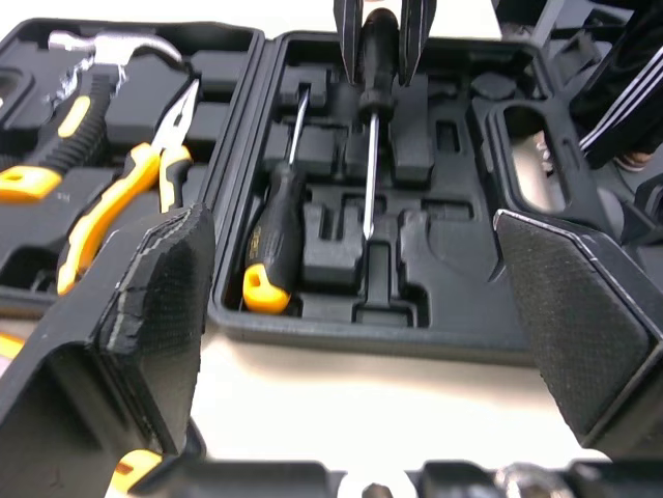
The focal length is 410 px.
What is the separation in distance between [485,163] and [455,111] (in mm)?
61

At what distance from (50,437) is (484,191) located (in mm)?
236

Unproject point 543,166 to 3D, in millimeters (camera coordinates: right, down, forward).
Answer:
(135, -52, 258)

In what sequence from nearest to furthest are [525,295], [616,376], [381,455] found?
[616,376] → [525,295] → [381,455]

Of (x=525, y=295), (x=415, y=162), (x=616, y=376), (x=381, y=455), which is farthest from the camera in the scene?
(x=415, y=162)

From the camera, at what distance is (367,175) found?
23.3 cm

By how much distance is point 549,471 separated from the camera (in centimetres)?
5.0

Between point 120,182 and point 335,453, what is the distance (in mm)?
177

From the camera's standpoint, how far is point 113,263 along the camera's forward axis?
0.064m

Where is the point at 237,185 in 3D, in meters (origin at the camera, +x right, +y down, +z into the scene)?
(-0.051, -0.034, 0.220)

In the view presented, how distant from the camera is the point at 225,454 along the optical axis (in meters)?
0.175

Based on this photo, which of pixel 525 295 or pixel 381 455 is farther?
pixel 381 455

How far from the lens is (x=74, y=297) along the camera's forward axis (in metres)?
0.059

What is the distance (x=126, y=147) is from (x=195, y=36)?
110 millimetres

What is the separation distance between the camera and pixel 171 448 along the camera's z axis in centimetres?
6.9

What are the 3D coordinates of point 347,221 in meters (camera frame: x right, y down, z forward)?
(0.009, -0.014, 0.221)

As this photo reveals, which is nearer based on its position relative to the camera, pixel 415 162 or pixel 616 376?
pixel 616 376

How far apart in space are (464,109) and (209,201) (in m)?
0.190

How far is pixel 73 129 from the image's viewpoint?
0.246 m

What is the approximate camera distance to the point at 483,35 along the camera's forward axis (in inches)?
15.07

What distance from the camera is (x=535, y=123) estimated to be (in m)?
0.271

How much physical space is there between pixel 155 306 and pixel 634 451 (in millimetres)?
76

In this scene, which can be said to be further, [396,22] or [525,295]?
[396,22]
